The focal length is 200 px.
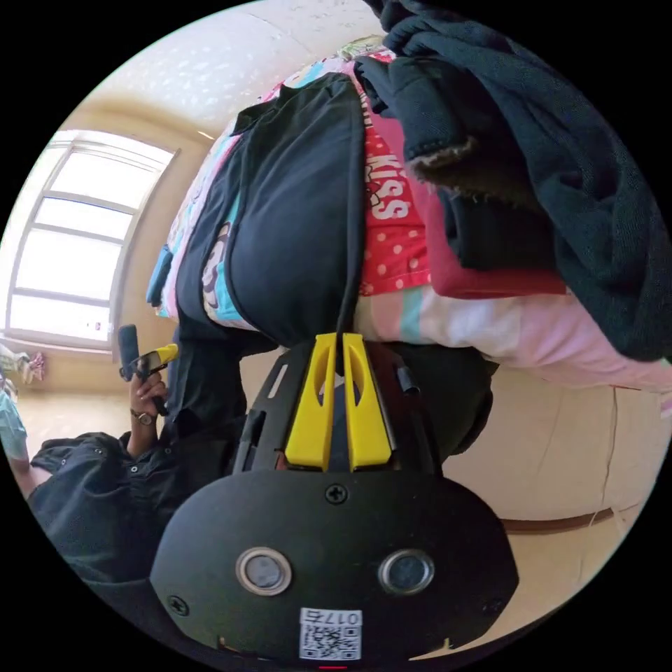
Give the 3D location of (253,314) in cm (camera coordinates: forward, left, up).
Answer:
(27.6, 12.4, 4.1)

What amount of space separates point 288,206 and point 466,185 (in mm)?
231

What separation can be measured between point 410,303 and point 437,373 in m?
0.07

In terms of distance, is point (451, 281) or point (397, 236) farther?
point (397, 236)

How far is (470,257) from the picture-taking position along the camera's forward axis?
7.6 cm

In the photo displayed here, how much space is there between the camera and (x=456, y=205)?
0.06 meters

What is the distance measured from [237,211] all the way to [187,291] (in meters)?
0.26

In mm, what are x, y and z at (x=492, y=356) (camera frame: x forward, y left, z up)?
(146, -143, -14)

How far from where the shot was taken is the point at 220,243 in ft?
1.08

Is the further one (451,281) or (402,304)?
(402,304)

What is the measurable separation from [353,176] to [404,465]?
24.0 cm

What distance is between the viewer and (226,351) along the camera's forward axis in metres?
0.52

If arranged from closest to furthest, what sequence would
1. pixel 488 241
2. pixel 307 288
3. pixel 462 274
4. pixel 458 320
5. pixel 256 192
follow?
pixel 488 241 < pixel 462 274 < pixel 458 320 < pixel 307 288 < pixel 256 192

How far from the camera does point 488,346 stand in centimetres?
13.6

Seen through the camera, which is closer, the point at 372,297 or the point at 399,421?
the point at 399,421

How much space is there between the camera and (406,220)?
0.15 meters

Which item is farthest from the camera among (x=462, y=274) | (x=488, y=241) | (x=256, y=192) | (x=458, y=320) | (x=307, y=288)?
(x=256, y=192)

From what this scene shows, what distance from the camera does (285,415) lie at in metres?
0.07

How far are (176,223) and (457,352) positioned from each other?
1.38m

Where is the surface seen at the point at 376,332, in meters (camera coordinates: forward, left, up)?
(0.187, -0.039, 0.009)

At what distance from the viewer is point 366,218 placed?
0.16m

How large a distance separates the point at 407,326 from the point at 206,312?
16.47 inches

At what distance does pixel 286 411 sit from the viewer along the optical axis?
72 millimetres
